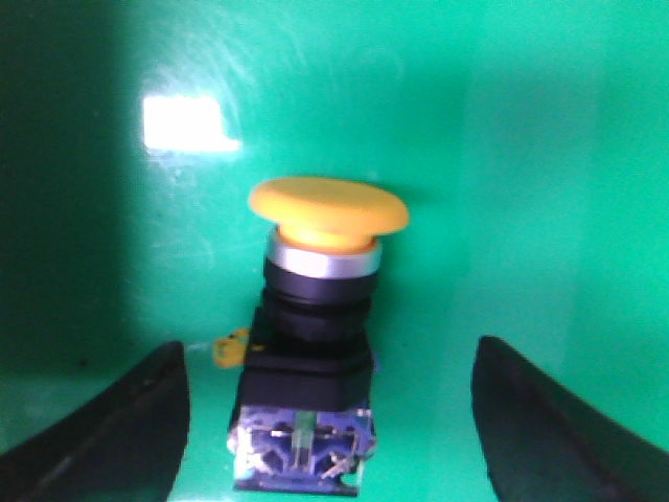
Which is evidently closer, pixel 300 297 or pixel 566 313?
pixel 300 297

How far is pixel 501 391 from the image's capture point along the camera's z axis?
0.09 metres

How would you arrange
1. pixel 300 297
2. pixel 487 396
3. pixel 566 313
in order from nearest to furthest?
pixel 487 396, pixel 300 297, pixel 566 313

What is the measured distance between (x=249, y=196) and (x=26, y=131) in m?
0.06

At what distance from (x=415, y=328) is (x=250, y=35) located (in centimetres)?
9.4

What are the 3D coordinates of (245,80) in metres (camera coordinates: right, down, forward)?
(-0.022, -0.041, 0.132)

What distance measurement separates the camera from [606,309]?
0.16 meters

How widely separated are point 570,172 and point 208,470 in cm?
13.9

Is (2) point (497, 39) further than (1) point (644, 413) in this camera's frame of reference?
No

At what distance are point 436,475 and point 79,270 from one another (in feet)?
0.41

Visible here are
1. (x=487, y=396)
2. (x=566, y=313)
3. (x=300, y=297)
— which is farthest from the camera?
(x=566, y=313)

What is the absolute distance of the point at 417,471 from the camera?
0.549 ft

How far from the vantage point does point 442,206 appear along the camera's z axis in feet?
0.48

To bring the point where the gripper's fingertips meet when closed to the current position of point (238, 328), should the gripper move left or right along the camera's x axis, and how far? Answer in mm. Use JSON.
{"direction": "left", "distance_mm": 29}

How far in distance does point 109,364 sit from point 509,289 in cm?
11.8

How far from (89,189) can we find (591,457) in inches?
4.92

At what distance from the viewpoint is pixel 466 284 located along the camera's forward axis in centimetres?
15.4

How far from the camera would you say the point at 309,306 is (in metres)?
0.13

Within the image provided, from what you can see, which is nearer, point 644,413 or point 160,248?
point 160,248

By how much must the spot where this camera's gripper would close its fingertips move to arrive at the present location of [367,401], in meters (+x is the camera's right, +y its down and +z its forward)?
(0.006, 0.010, 0.018)

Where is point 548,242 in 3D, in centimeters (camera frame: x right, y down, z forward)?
(6.4, 0.1, 15.3)

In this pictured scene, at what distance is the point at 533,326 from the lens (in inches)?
6.26

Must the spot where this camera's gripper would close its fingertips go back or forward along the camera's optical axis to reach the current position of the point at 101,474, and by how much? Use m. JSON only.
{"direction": "back", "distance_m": 0.044}

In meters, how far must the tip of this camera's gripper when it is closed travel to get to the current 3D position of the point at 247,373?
0.03

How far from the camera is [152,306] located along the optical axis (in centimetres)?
14.4

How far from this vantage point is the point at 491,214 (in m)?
0.15

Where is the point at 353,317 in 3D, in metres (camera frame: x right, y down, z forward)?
(0.006, 0.020, 0.129)
